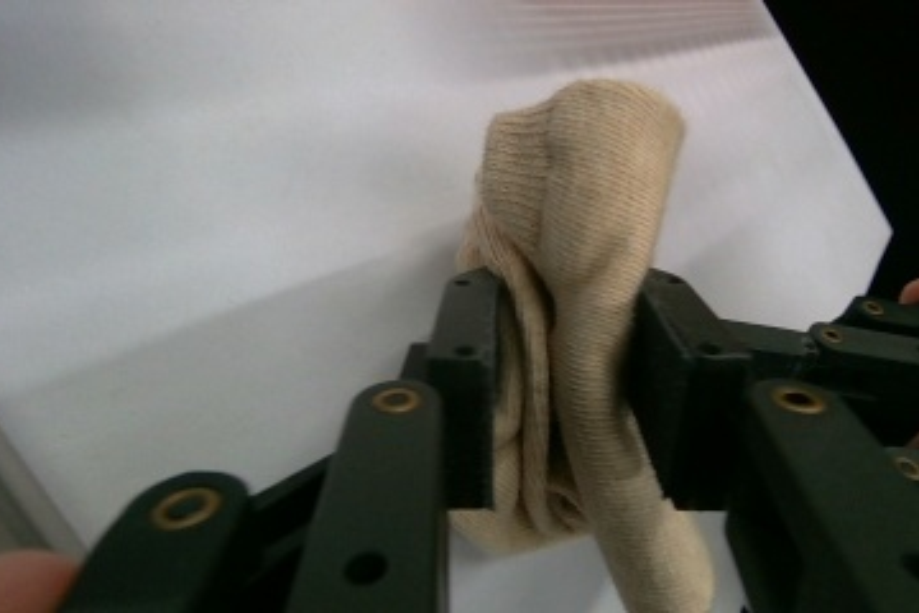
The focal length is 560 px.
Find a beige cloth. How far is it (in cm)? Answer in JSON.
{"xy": [583, 151], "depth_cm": 8.9}
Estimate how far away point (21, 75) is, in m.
0.086
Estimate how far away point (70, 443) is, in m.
0.074
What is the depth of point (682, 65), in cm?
25.1
